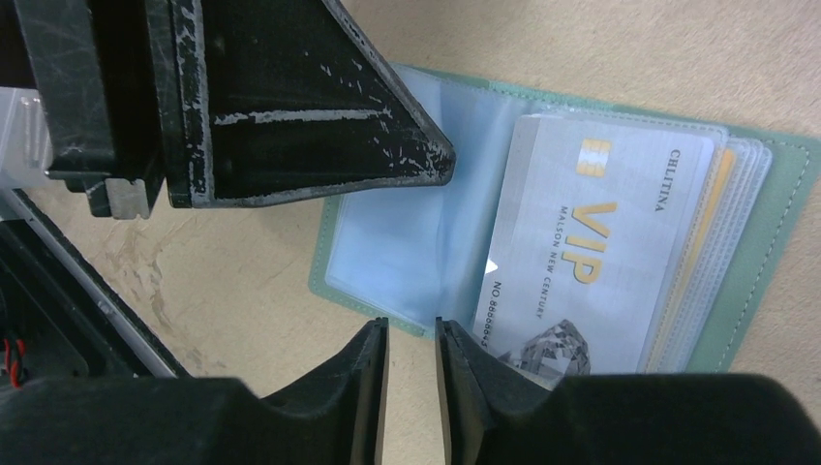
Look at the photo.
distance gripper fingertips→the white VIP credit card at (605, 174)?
8.4 cm

